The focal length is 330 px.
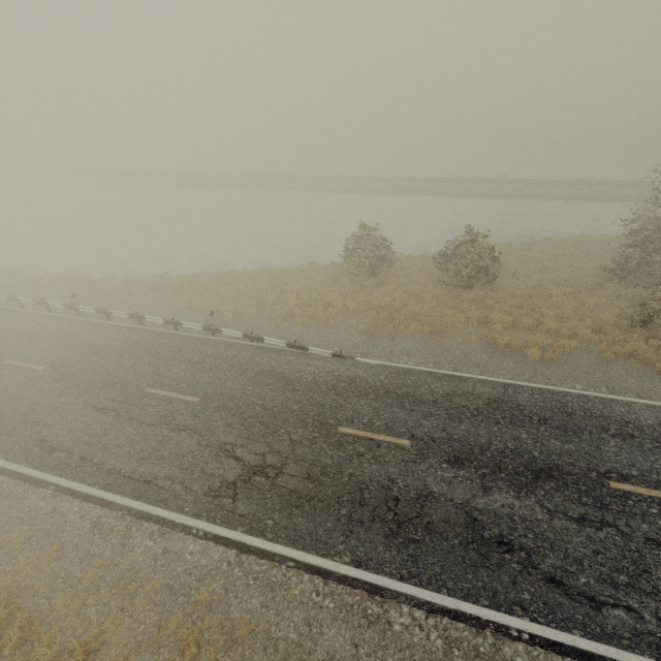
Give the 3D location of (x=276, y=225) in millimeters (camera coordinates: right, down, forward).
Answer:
(-4937, -9545, 30094)

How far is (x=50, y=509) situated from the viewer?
9.11 m

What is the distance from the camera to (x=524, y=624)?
6629mm

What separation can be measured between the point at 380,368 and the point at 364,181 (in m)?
32.0

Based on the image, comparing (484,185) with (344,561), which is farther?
(484,185)

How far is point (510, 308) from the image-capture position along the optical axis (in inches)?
624

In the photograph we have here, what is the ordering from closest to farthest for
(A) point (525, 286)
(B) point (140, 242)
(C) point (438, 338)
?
(C) point (438, 338)
(A) point (525, 286)
(B) point (140, 242)

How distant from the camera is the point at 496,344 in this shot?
46.3 ft

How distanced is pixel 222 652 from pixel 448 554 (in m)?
5.16

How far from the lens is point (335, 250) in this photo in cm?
2447

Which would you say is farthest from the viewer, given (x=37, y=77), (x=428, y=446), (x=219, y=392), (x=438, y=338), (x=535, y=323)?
(x=37, y=77)

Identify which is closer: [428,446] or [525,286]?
[428,446]

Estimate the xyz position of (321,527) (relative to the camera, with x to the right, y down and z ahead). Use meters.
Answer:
(-0.22, 4.91, 8.24)

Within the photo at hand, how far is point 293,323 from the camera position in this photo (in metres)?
16.1

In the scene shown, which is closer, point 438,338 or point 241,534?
point 241,534

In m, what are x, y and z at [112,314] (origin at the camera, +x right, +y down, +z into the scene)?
(-10.57, -0.77, 16.00)

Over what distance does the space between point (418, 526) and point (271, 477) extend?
409 cm
